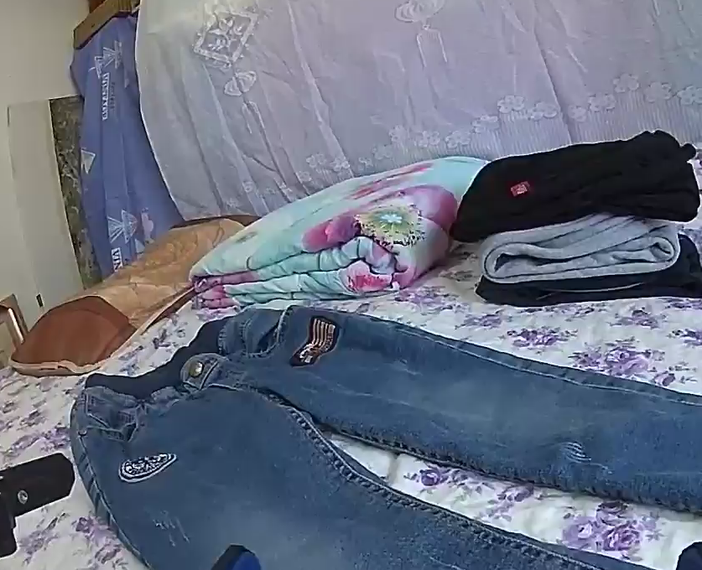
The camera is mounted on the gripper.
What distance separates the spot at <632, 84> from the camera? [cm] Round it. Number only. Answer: 77
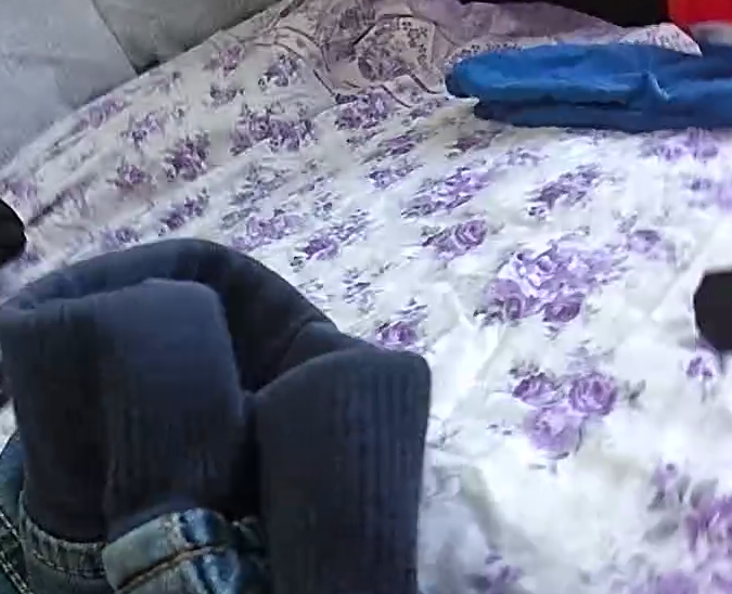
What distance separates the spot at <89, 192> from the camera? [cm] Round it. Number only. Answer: 72
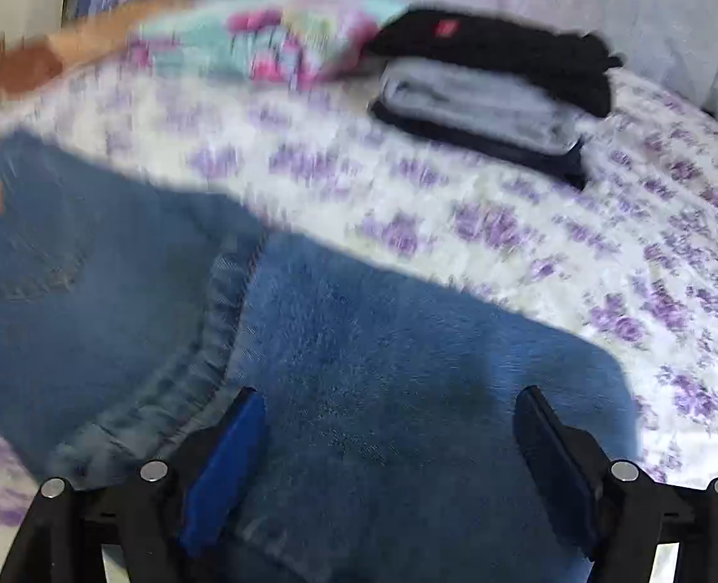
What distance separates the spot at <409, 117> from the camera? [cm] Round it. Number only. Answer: 41
